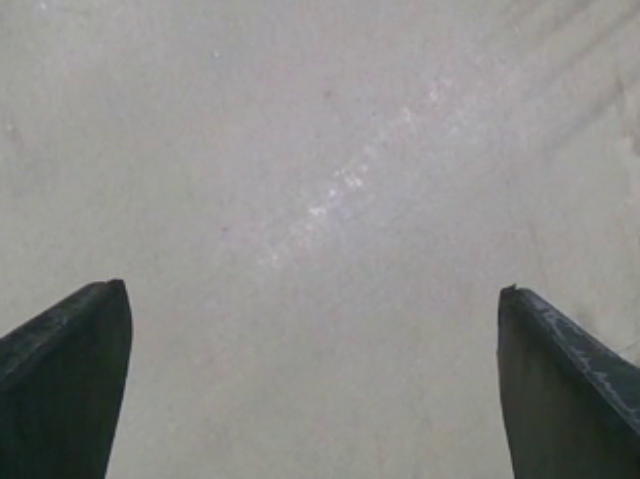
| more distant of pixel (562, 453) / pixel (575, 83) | pixel (575, 83) |
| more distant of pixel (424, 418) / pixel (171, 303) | pixel (424, 418) |
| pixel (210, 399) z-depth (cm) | 33.6 |
